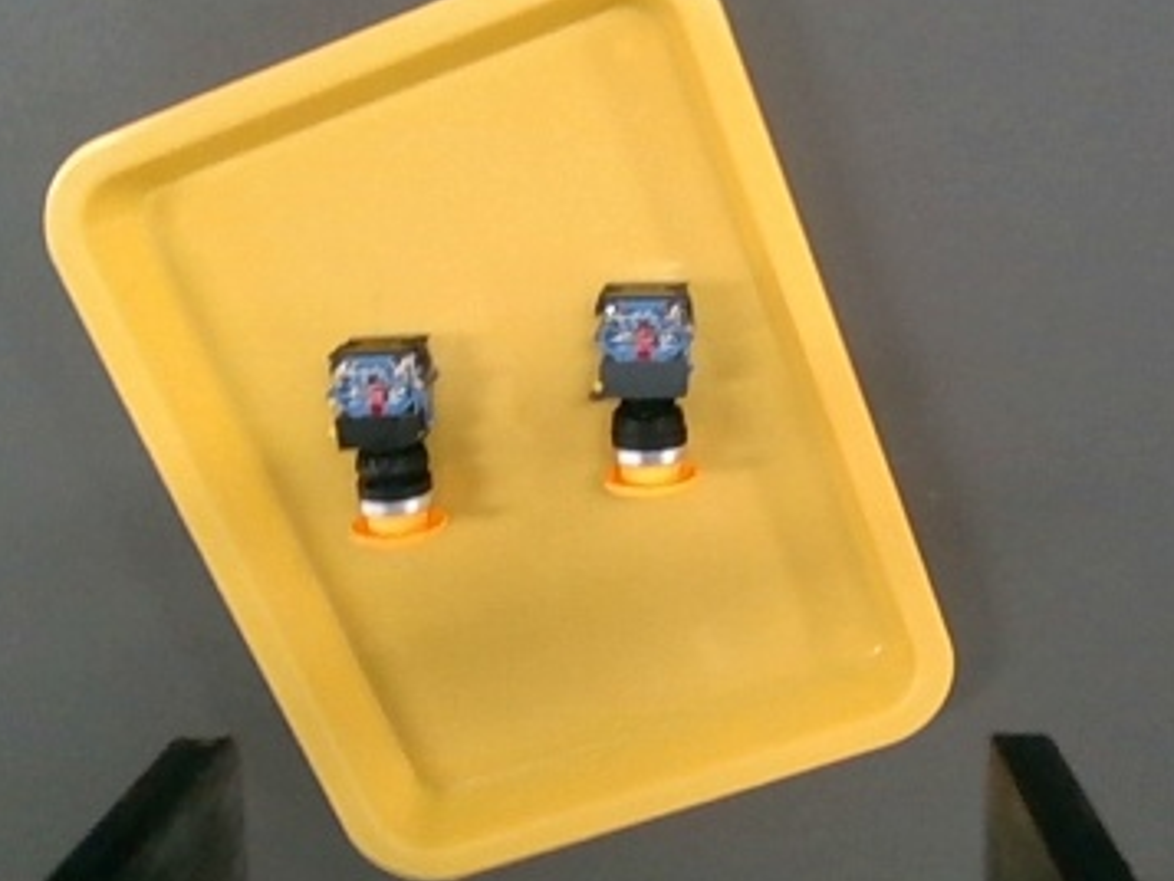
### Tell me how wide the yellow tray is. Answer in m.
Approximately 0.264 m.

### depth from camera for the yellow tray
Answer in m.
Maybe 0.544 m.

